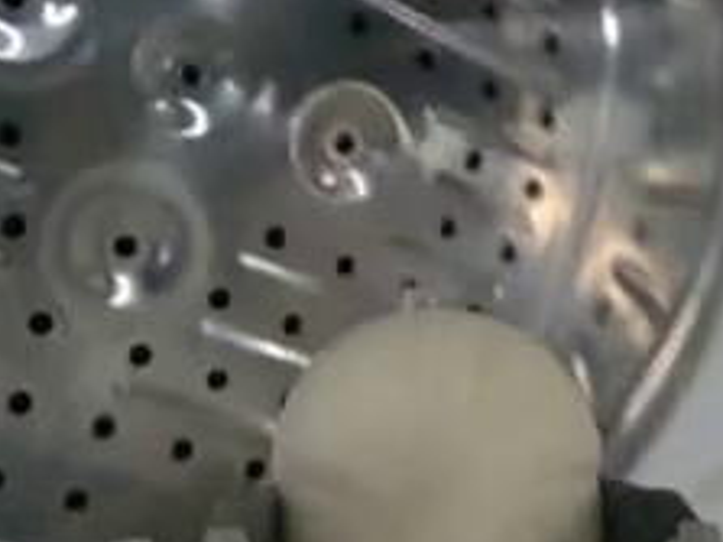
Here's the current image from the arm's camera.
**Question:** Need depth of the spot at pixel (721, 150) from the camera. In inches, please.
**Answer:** 12.0 in

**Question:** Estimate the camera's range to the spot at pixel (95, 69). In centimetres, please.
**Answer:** 29.1 cm

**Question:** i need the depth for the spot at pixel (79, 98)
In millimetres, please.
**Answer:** 291 mm

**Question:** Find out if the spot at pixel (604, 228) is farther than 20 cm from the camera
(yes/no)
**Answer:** yes

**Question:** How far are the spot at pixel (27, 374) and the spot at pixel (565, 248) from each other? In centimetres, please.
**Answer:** 17.1 cm

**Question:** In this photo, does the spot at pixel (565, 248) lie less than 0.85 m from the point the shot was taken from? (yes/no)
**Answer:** yes

